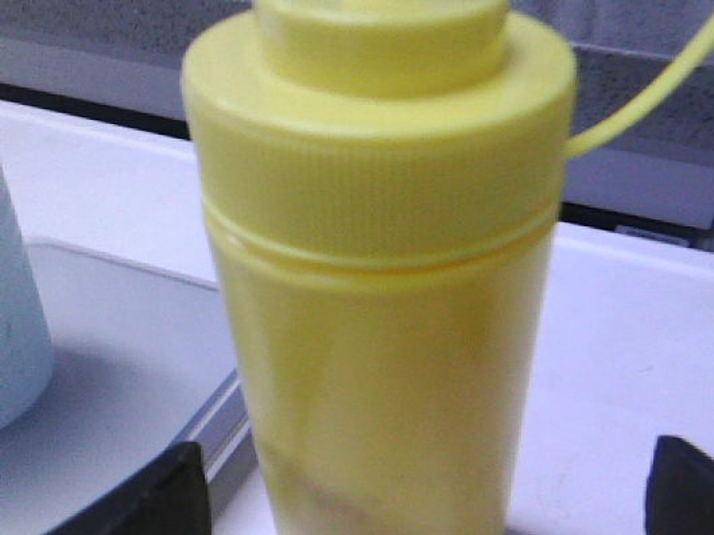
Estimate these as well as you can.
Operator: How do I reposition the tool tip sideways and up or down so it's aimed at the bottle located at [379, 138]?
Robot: left: 0.9 cm, up: 6.1 cm
